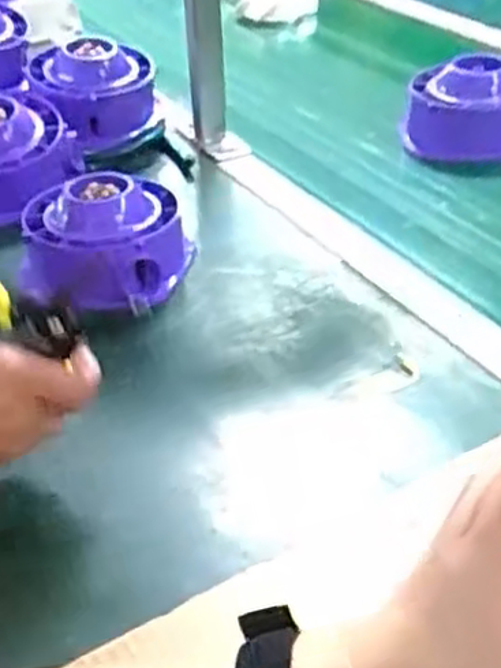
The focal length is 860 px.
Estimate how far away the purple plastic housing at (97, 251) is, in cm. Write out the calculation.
Edges: (23, 247), (195, 248)
Actual span ~ 13.8 cm
Apparent span = sqrt((195 - 23)**2 + (248 - 247)**2) = 172 px
Distance from the camera = focal length * actual span / apparent span = 860 * 13.8 / 172 = 69.0 cm
